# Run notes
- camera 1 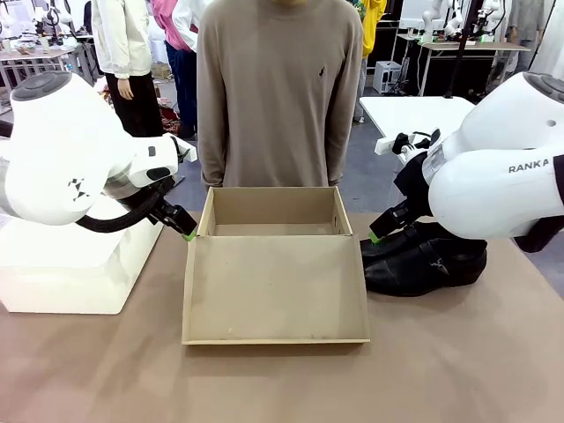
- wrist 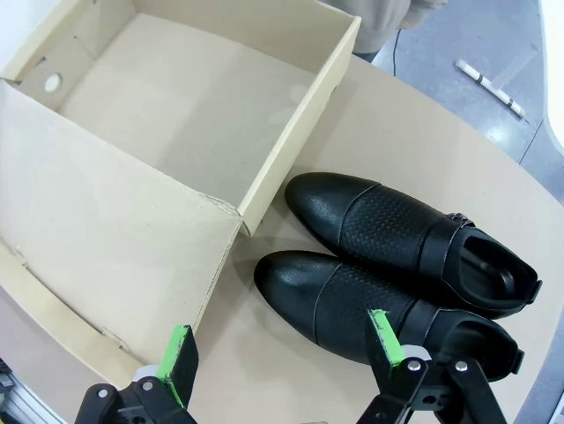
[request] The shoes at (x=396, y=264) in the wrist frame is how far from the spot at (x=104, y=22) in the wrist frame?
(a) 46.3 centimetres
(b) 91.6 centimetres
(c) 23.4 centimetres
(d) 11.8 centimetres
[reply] a
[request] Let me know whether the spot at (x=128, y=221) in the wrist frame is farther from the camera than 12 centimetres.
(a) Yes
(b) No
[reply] a
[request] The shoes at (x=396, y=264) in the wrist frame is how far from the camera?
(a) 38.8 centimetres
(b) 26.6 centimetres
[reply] b
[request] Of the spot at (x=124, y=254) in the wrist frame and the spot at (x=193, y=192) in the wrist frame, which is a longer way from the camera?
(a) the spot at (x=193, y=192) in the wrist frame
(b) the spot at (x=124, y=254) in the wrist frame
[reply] b
